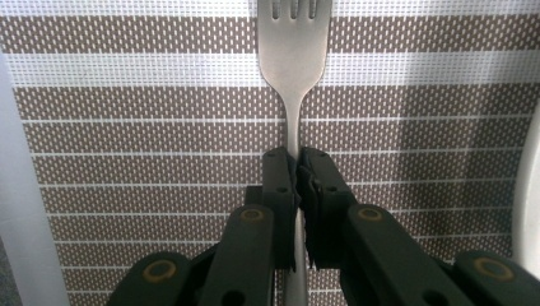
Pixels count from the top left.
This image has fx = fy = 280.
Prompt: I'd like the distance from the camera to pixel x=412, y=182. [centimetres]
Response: 11.2 centimetres

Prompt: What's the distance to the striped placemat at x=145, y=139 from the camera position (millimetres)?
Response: 104 millimetres

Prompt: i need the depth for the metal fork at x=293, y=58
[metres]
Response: 0.093 metres

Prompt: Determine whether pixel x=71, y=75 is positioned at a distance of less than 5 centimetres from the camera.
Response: no

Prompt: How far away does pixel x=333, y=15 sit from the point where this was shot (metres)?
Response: 0.092 metres

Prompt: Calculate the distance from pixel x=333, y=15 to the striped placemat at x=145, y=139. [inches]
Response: 3.2 inches

